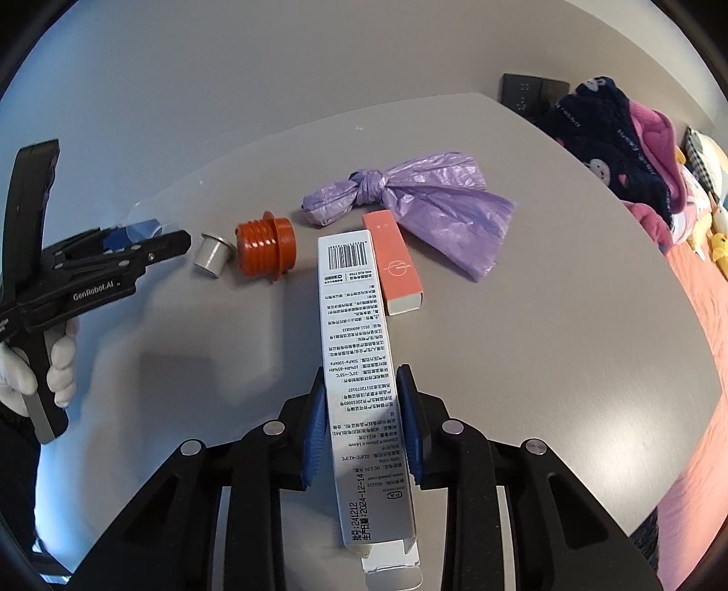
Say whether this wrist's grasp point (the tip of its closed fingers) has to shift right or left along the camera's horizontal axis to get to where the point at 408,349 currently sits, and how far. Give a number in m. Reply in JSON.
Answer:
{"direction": "right", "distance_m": 0.023}

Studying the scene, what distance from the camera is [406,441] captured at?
88mm

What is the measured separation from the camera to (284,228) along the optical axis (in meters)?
0.156

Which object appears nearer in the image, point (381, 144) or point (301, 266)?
point (301, 266)

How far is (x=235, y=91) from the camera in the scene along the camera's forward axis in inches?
8.95

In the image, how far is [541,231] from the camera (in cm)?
17.5

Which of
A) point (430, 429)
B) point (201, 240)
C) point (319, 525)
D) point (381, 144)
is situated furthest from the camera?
point (381, 144)

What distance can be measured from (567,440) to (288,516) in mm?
157

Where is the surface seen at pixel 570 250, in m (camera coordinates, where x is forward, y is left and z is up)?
(0.164, -0.154, 0.041)

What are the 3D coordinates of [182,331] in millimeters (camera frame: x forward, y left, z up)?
(176, 136, -19)

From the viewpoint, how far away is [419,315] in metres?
0.158

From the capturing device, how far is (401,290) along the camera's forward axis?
146 millimetres

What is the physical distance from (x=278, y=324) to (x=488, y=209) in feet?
0.527

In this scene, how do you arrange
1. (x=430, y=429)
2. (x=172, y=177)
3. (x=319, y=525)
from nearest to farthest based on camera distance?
(x=430, y=429)
(x=319, y=525)
(x=172, y=177)

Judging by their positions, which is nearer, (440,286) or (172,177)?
(440,286)

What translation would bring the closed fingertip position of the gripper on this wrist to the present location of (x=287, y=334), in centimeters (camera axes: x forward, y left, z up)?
(3.5, 4.8, 1.9)

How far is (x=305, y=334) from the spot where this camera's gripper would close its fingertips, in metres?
0.053

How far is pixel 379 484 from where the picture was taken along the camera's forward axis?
8.5 centimetres

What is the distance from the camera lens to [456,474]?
59mm

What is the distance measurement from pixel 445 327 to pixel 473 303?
2.3 centimetres

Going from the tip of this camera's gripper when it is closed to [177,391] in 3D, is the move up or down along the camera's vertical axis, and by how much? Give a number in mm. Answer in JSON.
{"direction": "down", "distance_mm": 23}

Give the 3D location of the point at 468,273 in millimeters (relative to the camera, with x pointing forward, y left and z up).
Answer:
(167, -65, 20)

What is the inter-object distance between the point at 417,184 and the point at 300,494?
0.692 feet

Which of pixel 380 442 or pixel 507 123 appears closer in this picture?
pixel 380 442

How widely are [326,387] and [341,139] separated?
26.6cm

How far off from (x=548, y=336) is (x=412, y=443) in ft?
0.380

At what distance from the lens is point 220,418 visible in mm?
143
